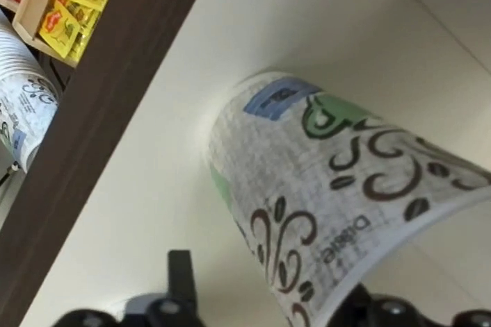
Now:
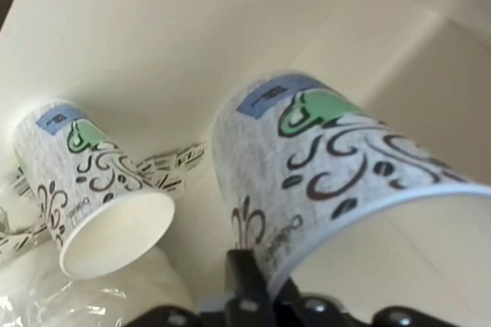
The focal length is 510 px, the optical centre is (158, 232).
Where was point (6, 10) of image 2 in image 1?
[80, 203]
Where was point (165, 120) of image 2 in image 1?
[271, 301]
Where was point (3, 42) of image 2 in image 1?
[73, 240]
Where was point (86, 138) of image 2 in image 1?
out of view
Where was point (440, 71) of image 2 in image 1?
out of view
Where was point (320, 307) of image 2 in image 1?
on the gripper
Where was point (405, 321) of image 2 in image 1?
on the gripper
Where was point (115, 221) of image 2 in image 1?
out of view
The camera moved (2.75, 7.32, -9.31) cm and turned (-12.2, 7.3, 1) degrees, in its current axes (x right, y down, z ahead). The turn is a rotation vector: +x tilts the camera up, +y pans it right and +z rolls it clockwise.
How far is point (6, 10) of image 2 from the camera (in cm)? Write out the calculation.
Match in image 1: (80, 203)
Lens distortion: small
Corrected for the turn = (80, 203) rotated by (12.2, -7.3, -1) degrees = (6, 90)
Parallax in y = 90 - 10 = 80 px
Pixels from centre = 90 - 232 = -142 px
Depth = (focal length * move down - pixels from centre * move ahead) / parallax = (510 * 7.32 - (-142) * (-9.31)) / 80 = (3733.2 - 1322.02) / 80 = 2411.18 / 80 = 30.1 cm
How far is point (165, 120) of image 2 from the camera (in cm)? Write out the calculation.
Match in image 1: (271, 301)
Lens distortion: small
Corrected for the turn = (271, 301) rotated by (12.2, -7.3, -1) degrees = (204, 190)
Parallax in y = 190 - 120 = 70 px
Pixels from centre = 190 - 232 = -42 px
Depth = (focal length * move down - pixels from centre * move ahead) / parallax = (510 * 7.32 - (-42) * (-9.31)) / 70 = (3733.2 - 391.02) / 70 = 3342.18 / 70 = 47.7 cm
